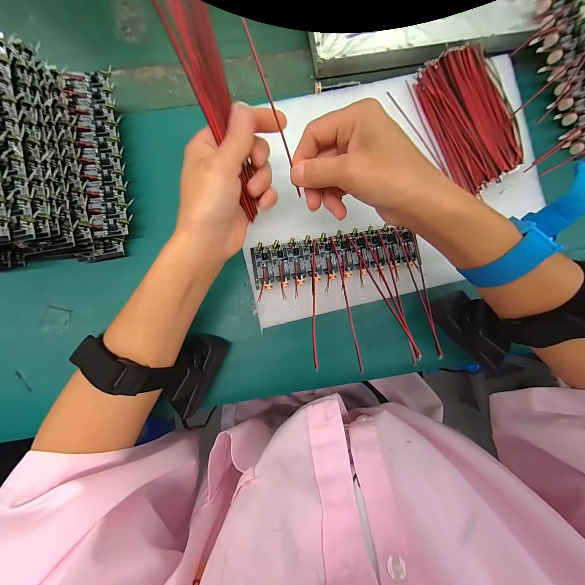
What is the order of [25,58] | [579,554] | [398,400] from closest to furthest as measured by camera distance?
[579,554]
[25,58]
[398,400]

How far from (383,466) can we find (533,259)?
0.169 metres

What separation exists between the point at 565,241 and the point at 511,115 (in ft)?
0.496

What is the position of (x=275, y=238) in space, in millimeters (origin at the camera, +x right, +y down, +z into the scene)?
(-17, -54, 246)

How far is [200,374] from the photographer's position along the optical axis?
215 mm

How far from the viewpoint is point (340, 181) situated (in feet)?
0.512

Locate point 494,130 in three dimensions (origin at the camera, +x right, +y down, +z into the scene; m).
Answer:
(0.198, -0.158, 0.242)

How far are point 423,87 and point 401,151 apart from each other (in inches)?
7.17

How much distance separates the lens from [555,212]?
0.465 feet

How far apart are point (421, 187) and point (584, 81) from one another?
12.01 inches

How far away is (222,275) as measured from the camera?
0.876 ft

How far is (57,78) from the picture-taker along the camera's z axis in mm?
225

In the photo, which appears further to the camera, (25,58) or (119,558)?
(25,58)

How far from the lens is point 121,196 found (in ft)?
0.763

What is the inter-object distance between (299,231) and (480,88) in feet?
0.751

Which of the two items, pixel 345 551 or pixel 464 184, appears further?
pixel 464 184

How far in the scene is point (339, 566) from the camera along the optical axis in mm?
150

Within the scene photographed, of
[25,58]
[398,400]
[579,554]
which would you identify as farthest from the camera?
[398,400]

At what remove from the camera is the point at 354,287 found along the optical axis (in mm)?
249

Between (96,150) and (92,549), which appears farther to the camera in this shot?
(96,150)

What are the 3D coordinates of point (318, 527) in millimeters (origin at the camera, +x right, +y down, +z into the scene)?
(17, 151, 159)

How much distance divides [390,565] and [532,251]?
20.7cm

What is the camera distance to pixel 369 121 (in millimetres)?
147
